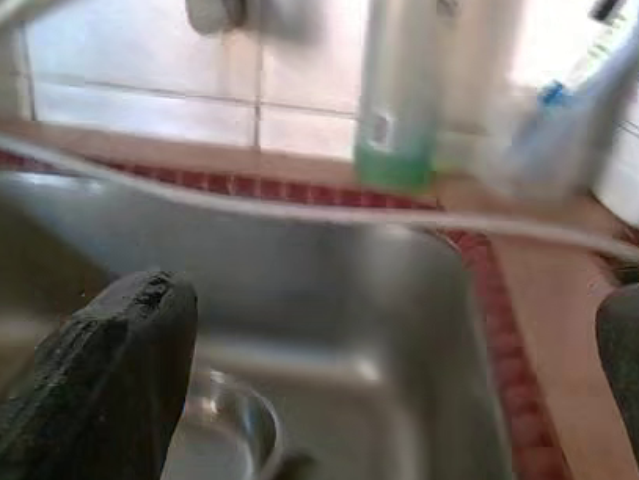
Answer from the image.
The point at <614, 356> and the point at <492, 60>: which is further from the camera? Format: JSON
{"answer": "point at <492, 60>"}

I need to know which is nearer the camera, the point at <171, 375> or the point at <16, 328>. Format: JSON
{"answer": "point at <171, 375>"}

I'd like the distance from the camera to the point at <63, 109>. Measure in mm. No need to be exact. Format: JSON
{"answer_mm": 531}

